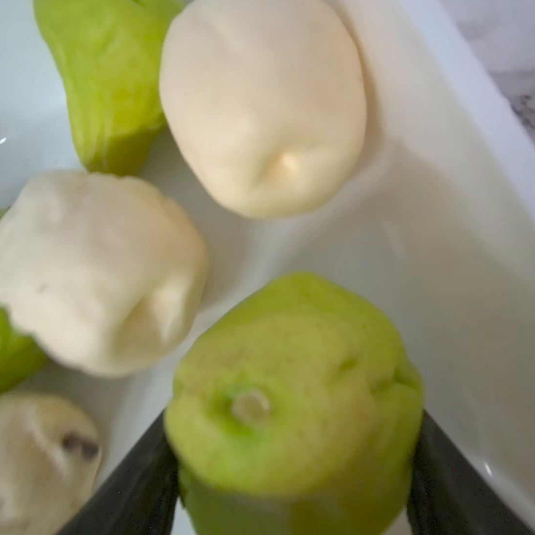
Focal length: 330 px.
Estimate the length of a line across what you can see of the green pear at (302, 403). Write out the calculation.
Physical size ~ 5.9 cm
Edge pixels: (169, 403), (422, 403)
Apparent size = 422 - 169 = 253 px
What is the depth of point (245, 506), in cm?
6.4
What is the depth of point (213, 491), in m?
0.07
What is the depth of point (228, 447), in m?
0.07
